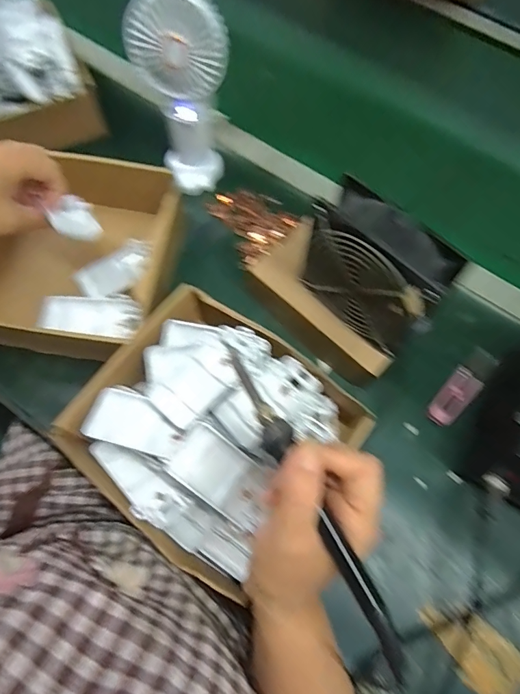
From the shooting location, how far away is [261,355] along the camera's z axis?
373 mm

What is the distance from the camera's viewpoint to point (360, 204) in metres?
0.318

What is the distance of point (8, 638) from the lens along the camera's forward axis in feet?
0.673

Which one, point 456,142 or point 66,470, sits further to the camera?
point 456,142

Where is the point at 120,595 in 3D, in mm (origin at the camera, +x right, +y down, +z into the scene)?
(-89, 159, 261)

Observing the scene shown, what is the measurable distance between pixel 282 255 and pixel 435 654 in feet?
1.240

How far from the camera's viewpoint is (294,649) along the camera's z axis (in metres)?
0.262

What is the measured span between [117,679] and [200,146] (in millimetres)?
514

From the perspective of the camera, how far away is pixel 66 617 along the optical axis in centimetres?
23.1

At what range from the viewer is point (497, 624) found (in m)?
0.361

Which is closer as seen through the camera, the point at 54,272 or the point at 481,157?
the point at 54,272

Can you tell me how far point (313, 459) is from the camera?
0.233 m

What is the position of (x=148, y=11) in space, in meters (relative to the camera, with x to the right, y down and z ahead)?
(-0.100, -0.301, 0.367)

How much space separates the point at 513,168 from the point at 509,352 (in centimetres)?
30.6

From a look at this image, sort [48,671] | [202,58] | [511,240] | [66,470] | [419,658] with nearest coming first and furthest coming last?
[48,671] → [419,658] → [202,58] → [66,470] → [511,240]

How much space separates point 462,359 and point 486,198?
27.7 centimetres

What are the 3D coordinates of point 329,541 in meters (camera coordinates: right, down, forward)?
(0.039, 0.108, 0.229)

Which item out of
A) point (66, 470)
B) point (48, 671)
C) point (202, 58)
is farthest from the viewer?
point (66, 470)

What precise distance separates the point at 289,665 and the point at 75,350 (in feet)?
1.079

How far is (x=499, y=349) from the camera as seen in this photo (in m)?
0.416

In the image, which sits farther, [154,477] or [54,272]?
[54,272]

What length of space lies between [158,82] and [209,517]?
1.390 ft

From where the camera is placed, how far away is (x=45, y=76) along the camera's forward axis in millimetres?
481
